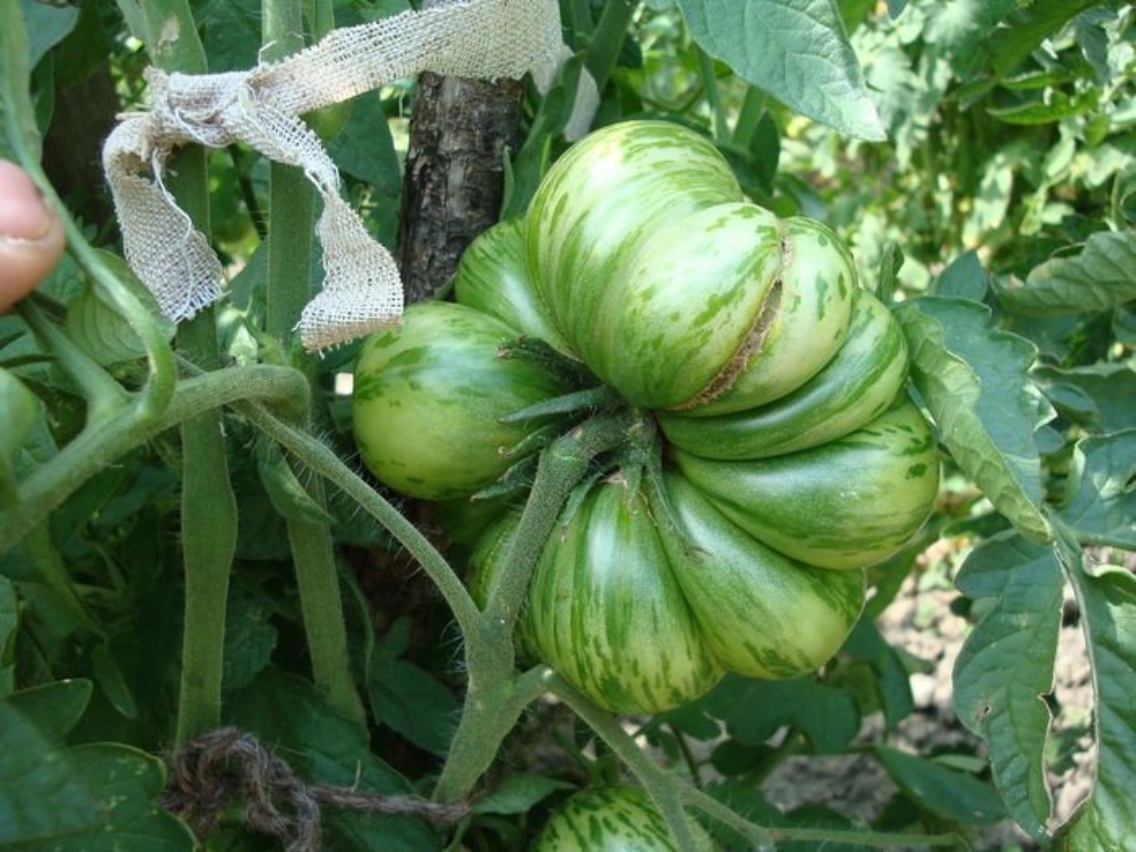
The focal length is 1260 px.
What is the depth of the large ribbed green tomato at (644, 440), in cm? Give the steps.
Edges: (473, 243), (852, 633)
Real size ≈ 11.0 cm
Apparent size = √((852 − 473)² + (633 − 243)²) = 544 px
Distance = focal length × real size / apparent size = 1260 × 11.0 / 544 = 25.5 cm
